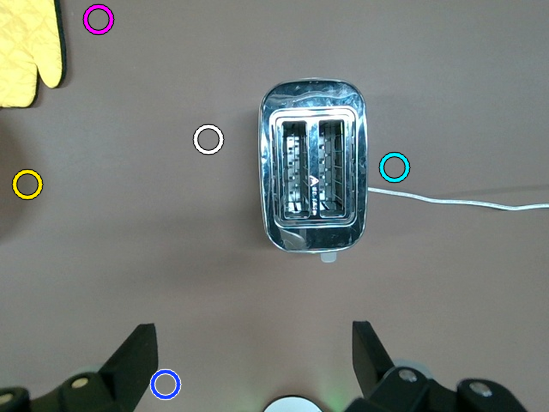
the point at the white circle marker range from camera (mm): 649
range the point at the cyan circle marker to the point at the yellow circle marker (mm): 733
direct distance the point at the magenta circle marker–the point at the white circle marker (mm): 299
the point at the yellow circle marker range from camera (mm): 662
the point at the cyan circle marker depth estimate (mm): 652
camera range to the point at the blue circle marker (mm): 732
